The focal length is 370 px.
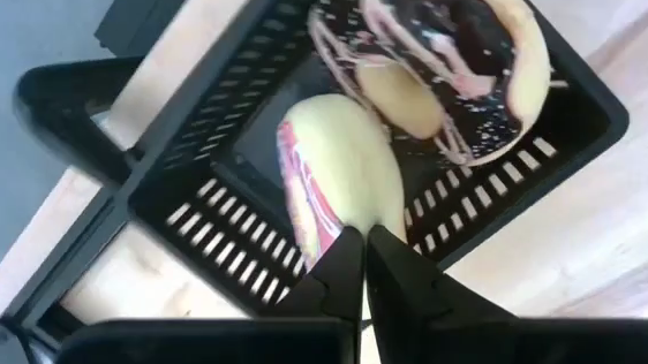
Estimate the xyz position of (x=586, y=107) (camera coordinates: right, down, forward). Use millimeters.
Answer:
(81, -23, 112)

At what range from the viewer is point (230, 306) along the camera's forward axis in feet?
0.784

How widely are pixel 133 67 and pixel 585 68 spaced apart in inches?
8.22

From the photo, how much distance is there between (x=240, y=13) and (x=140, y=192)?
86mm

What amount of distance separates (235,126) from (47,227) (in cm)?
15.1

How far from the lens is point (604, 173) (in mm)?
168

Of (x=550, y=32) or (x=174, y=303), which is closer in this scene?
(x=550, y=32)

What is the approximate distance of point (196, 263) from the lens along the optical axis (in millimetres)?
165

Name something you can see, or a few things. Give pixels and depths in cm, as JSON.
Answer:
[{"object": "chocolate-iced donut", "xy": [445, 29], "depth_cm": 9.5}]

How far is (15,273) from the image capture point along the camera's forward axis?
25.2 cm

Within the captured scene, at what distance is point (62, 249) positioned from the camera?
219mm

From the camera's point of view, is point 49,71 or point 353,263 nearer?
point 353,263

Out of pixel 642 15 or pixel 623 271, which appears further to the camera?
pixel 623 271

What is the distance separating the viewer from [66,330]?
25.8cm

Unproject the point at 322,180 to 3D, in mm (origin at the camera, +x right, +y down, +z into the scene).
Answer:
(0, -1, 116)

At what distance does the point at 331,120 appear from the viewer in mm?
121

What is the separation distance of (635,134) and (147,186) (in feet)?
0.697

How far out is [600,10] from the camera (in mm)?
145
